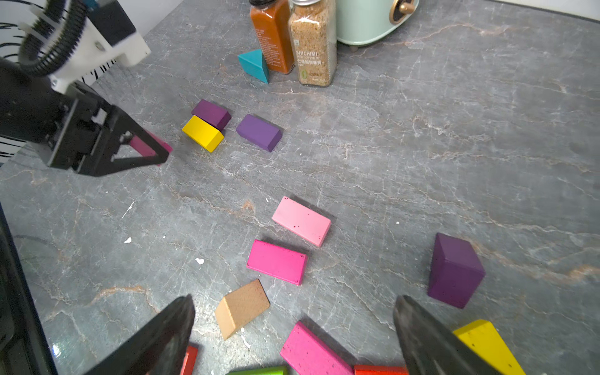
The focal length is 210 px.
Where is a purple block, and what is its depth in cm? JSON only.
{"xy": [457, 275], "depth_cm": 17.6}
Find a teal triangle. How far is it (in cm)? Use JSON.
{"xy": [253, 63], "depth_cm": 32.1}
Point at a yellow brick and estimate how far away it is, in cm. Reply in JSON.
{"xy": [198, 129], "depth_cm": 31.2}
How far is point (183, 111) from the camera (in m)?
0.356
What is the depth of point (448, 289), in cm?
18.3
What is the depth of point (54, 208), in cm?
33.5
